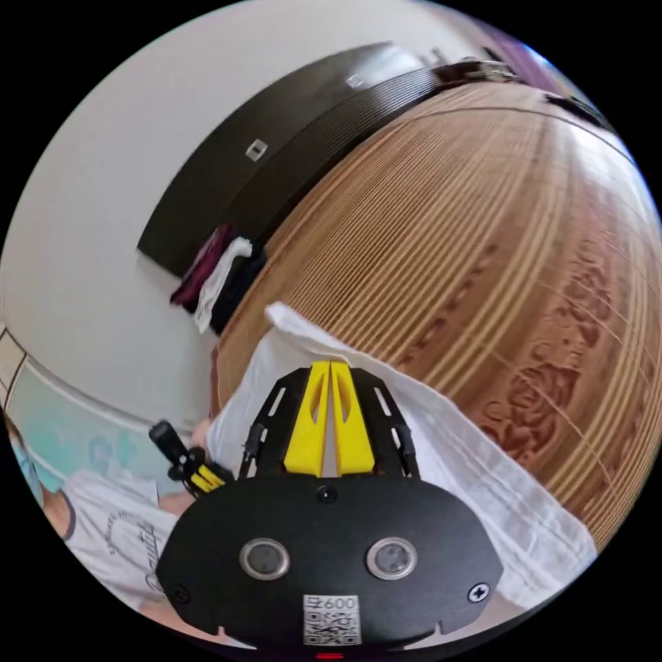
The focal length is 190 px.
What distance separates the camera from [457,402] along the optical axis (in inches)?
5.82
